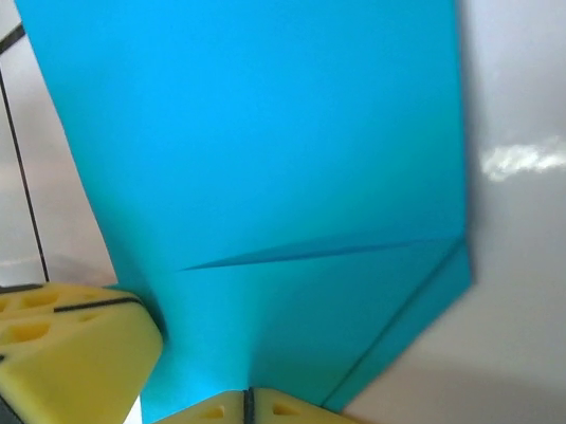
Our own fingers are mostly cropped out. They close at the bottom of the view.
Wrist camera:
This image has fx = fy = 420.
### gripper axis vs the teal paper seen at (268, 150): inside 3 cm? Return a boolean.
false

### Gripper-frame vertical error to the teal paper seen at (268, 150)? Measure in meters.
up: 0.056

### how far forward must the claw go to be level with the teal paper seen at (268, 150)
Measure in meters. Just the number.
0.007

